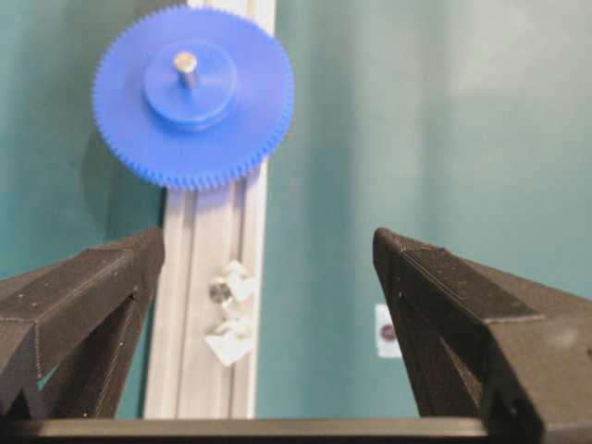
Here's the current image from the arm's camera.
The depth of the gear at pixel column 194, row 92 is 33.6 centimetres.
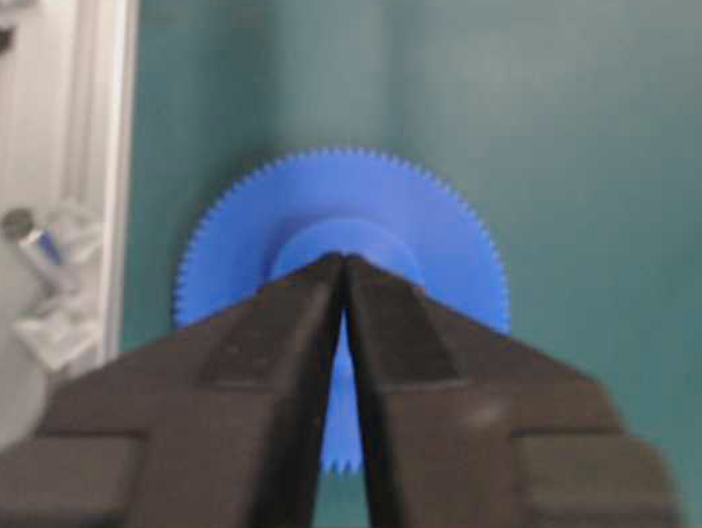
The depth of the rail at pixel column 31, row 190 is 29.5 centimetres.
